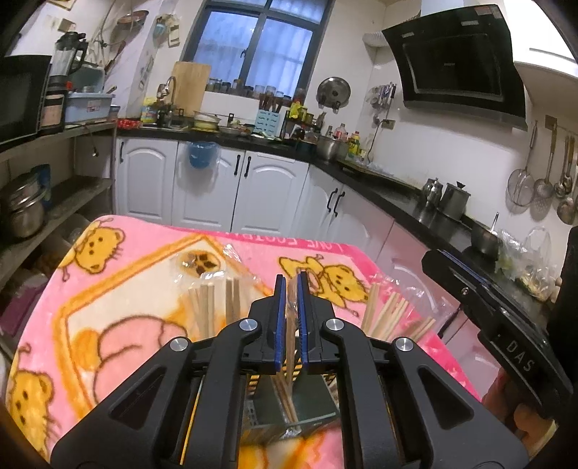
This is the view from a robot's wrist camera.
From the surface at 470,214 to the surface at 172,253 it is 123 centimeters.
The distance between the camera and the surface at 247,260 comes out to 50 centimeters.
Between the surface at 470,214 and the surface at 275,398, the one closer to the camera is the surface at 275,398.
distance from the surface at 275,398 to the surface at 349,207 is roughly 87 centimeters
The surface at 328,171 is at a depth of 114 centimeters.
